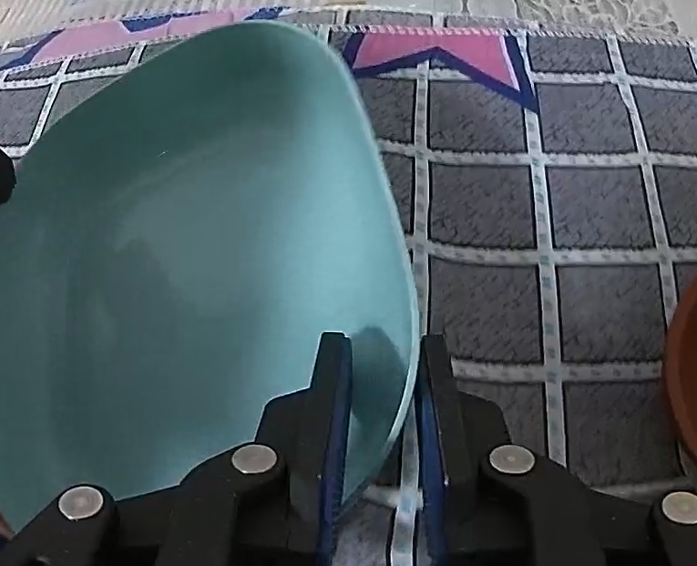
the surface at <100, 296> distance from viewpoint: 6.0 inches
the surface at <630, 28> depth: 8.2 inches
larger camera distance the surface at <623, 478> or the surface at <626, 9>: the surface at <626, 9>
